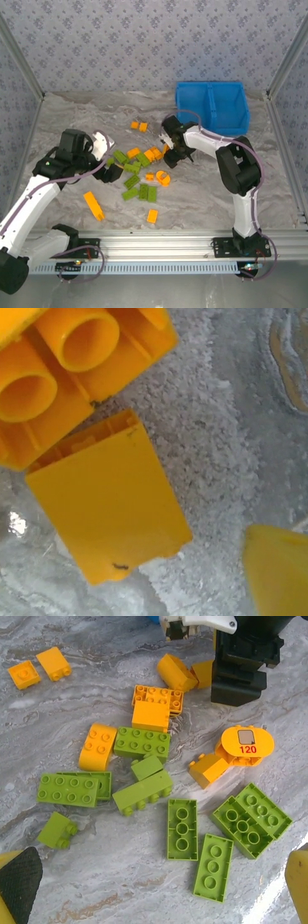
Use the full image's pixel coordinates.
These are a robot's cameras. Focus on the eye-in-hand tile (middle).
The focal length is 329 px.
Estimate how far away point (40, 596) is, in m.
0.108
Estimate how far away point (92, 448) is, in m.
0.079
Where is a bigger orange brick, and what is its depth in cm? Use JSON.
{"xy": [32, 343], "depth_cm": 6.8}
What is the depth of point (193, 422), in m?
0.096
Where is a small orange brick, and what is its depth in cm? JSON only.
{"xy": [107, 502], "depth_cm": 8.4}
